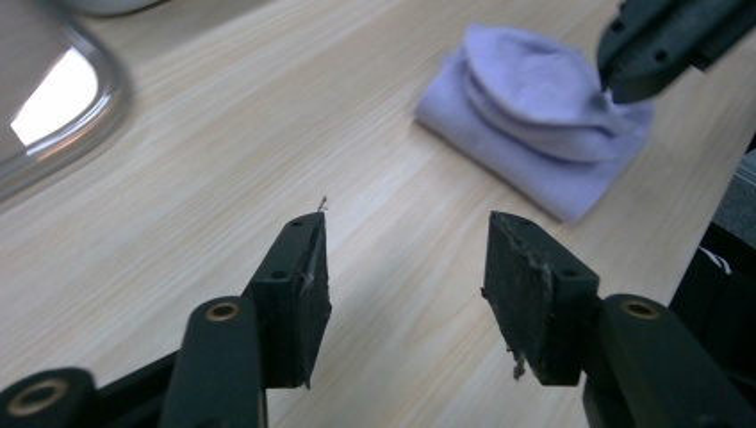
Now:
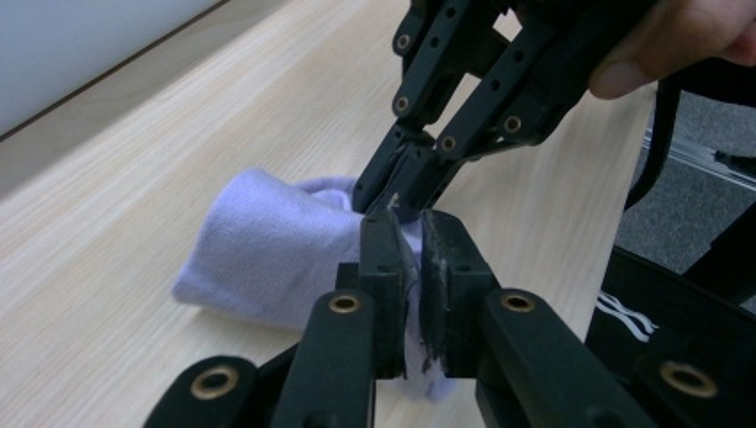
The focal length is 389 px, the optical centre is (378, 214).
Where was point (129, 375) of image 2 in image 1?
[356, 149]
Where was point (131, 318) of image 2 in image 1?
[353, 113]
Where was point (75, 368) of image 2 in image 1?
[315, 135]
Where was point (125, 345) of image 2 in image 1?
[351, 129]
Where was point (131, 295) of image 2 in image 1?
[352, 97]
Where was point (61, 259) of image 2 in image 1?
[296, 62]
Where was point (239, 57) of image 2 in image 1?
out of view
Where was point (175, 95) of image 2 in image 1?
out of view
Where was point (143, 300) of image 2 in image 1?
[361, 103]
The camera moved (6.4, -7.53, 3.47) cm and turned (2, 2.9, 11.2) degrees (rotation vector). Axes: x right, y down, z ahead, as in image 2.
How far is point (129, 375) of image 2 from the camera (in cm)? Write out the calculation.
In image 1: (356, 149)
Lens distortion: small
Without the rotation = (356, 149) rotated by (-2, -2.9, -11.2) degrees = (326, 170)
Shift in y = 170 - 375 = -205 px
Pixels from centre = 170 - 214 = -44 px
Depth = (focal length × move down - pixels from centre × move ahead) / shift = (389 × (-7.53) - (-44) × 3.47) / (-205) = (-2929.17 - (-152.68)) / (-205) = -2776.49 / (-205) = 13.5 cm
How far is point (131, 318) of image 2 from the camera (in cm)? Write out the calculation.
In image 1: (353, 113)
Lens distortion: small
Without the rotation = (353, 113) rotated by (-2, -2.9, -11.2) degrees = (316, 135)
Shift in x = 316 - 131 = 185 px
Pixels from centre = 316 - 378 = -62 px
Depth = (focal length × move right - pixels from centre × move ahead) / shift = (389 × 6.4 - (-62) × 3.47) / 185 = (2489.6 - (-215.14)) / 185 = 2704.74 / 185 = 14.6 cm
